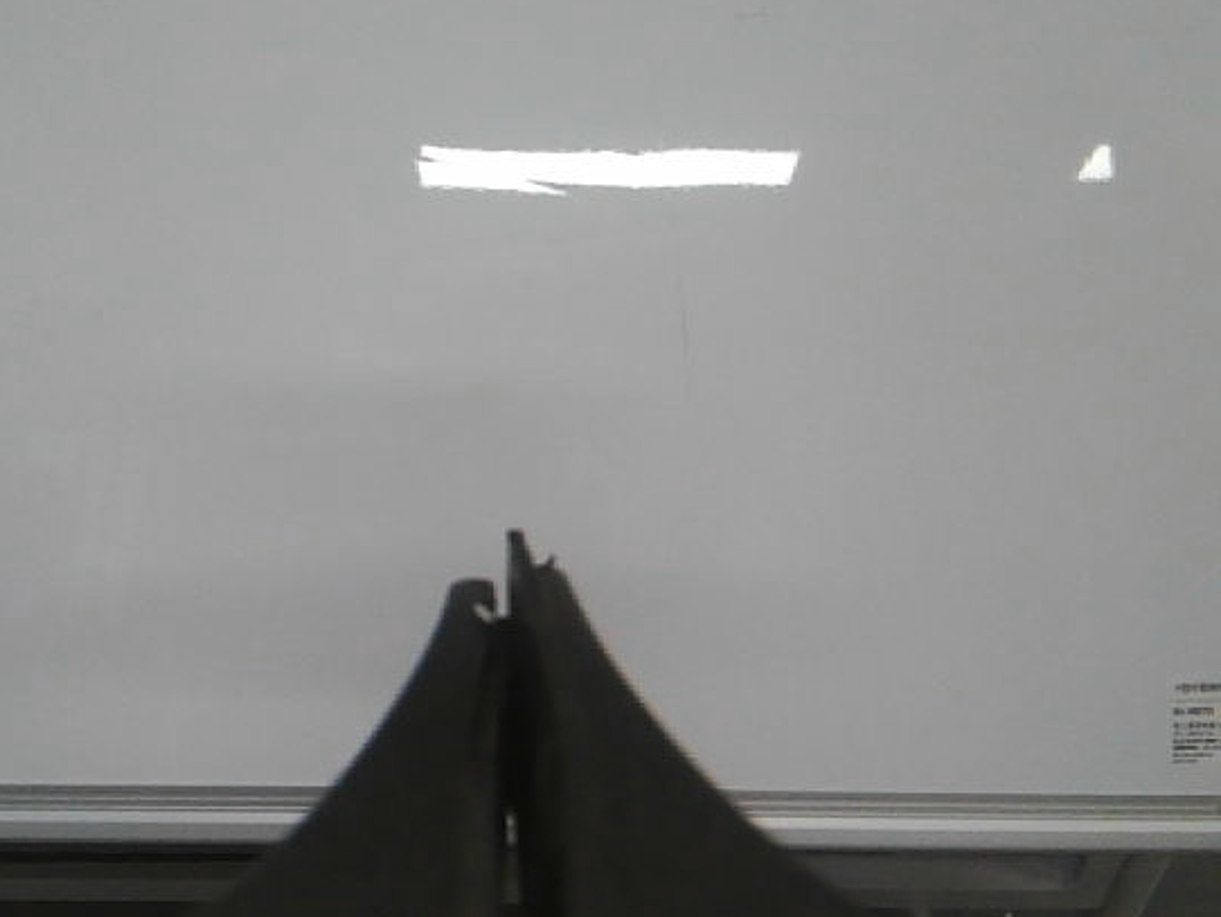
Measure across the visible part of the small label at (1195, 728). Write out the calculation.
Physical size: about 2.8 cm
Edges: (1195, 681), (1195, 762)
Size in pixels = 762 - 681 = 81 px
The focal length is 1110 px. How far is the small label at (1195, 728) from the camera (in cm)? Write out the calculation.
Distance = focal length * physical size / size in pixels = 1110 * 2.8 / 81 = 38.4 cm
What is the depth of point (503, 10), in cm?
34.6
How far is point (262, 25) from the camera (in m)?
0.348
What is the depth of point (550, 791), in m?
0.076
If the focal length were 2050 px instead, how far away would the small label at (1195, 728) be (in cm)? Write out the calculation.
Distance = focal length * physical size / size in pixels = 2050 * 2.8 / 81 = 70.9 cm
